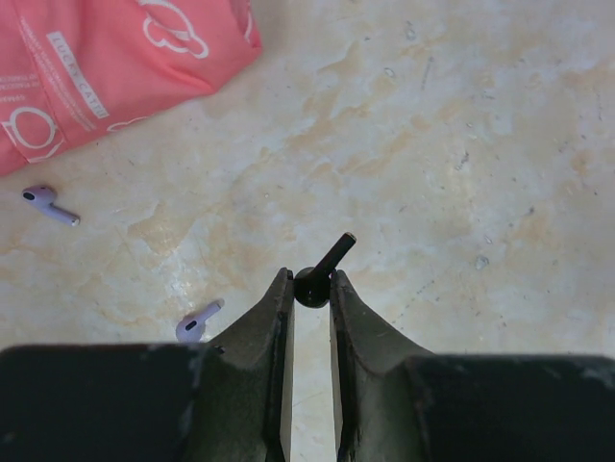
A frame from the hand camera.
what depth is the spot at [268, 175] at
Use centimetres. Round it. 23 cm.
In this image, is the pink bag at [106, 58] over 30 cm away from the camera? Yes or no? No.
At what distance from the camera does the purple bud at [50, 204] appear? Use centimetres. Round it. 23 cm.
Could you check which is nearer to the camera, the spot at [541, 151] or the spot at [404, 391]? The spot at [404, 391].
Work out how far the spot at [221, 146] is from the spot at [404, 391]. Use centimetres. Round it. 21 cm.
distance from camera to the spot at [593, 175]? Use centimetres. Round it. 23 cm.
